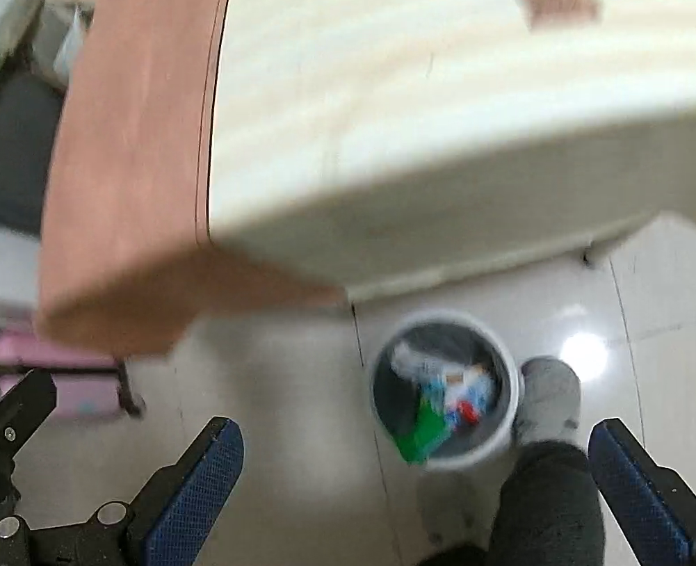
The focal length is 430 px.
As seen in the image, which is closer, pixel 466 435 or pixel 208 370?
pixel 466 435

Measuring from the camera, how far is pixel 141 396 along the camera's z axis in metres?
1.217

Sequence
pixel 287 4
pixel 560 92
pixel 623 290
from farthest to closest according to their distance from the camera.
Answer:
pixel 623 290 → pixel 287 4 → pixel 560 92

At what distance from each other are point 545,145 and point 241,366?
3.270ft

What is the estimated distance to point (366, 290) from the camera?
496mm

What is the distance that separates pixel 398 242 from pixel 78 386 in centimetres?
109.4

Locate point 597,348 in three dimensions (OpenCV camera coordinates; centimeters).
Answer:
(50.9, 13.3, 76.7)

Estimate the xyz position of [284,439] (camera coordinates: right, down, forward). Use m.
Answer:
(-0.166, 0.380, 1.003)

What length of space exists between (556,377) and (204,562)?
112.2 centimetres

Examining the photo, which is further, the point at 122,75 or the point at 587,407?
the point at 587,407

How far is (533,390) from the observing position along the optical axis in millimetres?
739

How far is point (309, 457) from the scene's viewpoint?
971 millimetres

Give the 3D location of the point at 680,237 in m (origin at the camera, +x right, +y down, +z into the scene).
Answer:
(0.715, -0.110, 0.725)

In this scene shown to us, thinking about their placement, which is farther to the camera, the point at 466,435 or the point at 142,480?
the point at 142,480

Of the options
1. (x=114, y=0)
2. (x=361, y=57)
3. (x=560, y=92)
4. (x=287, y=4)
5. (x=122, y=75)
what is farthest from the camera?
(x=114, y=0)

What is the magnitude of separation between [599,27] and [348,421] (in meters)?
0.904

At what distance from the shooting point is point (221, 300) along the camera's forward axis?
0.432m

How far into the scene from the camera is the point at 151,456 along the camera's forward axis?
1.170 metres

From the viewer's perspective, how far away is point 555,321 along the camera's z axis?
0.812m

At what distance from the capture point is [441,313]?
0.657 metres

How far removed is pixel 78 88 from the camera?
0.414 meters

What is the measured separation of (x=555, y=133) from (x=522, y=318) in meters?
0.701

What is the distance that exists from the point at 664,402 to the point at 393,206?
2.623ft
